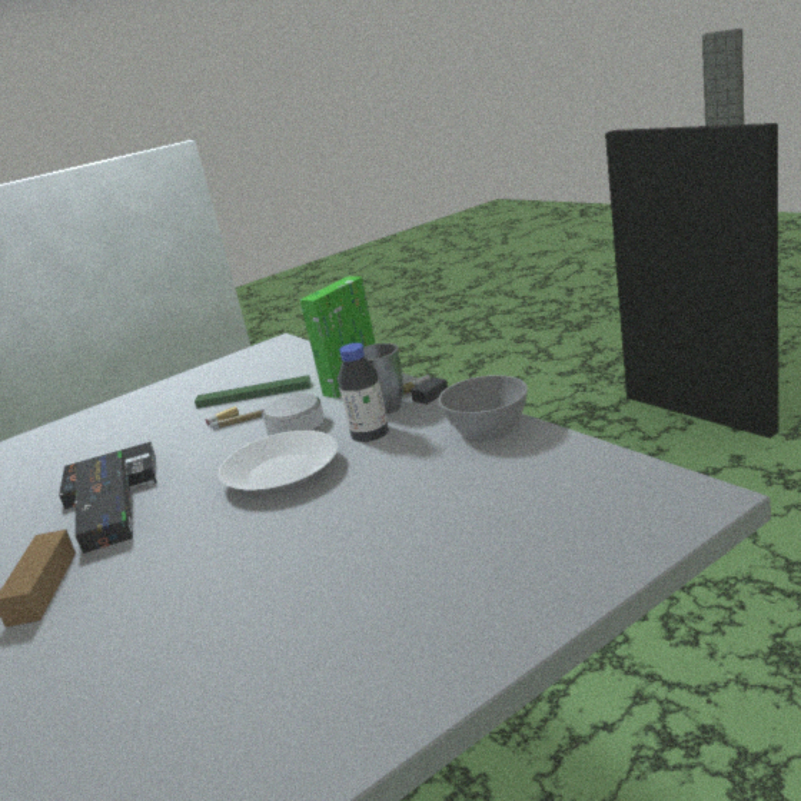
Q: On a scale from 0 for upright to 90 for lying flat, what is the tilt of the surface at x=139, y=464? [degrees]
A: 89
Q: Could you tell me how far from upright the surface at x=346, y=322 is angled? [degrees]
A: 0
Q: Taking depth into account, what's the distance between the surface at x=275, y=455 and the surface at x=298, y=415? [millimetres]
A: 71
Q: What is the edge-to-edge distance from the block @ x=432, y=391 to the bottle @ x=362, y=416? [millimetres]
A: 75
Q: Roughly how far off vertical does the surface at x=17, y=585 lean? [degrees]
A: 90
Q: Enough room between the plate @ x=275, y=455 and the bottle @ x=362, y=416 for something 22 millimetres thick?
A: Yes
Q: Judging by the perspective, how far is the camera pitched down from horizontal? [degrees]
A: 23
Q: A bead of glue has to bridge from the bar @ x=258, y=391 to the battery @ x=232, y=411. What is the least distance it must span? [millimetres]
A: 49
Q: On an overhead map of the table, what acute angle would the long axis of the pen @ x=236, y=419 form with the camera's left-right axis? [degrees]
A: 14
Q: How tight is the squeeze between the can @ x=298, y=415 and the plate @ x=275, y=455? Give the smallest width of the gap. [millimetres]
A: 21
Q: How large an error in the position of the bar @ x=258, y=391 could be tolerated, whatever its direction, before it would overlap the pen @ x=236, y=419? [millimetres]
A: 72
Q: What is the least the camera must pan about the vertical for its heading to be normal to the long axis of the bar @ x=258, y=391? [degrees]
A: 1
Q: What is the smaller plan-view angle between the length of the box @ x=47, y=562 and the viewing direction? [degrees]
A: 1
